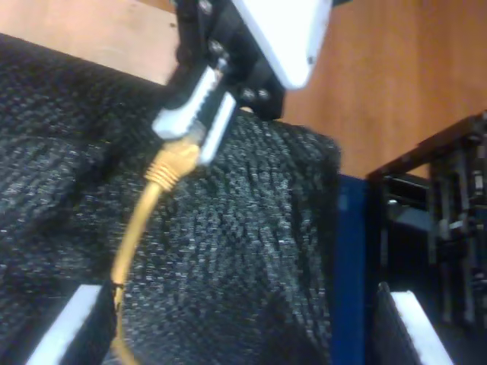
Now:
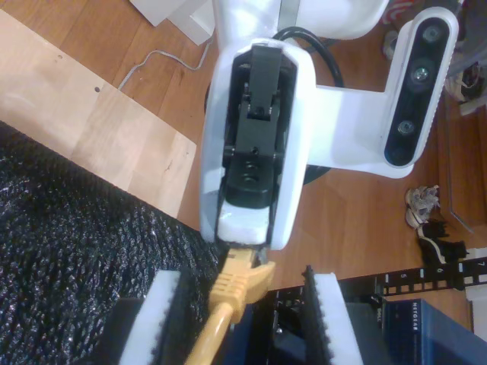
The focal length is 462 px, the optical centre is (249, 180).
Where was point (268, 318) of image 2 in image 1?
[380, 195]
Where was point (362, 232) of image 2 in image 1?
out of view
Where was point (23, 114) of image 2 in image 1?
[116, 62]
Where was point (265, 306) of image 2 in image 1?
[375, 184]
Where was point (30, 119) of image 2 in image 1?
[123, 64]
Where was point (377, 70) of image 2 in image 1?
out of view
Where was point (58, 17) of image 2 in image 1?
out of view
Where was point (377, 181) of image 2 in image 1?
out of view
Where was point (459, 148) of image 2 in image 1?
out of view
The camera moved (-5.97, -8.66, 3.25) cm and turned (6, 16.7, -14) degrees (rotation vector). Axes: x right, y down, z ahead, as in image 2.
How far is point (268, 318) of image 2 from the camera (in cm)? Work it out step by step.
Same point in image 1: (380, 195)
Lens distortion: small
With the camera's turn undone = (380, 195) rotated by (-6, -16.7, 14) degrees = (231, 257)
Disparity in y = 257 − 318 = -61 px
Pixels from centre = 257 − 180 = 77 px
Depth = (focal length × move down − pixels from centre × move ahead) ÷ disparity = (462 × (-8.66) − 77 × 3.25) ÷ (-61) = (-4000.92 − 250.25) ÷ (-61) = -4251.17 ÷ (-61) = 69.7 cm
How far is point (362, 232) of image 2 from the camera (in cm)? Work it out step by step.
Same point in image 1: out of view, so can't triangulate
Depth by eye ≈ 251.0 cm
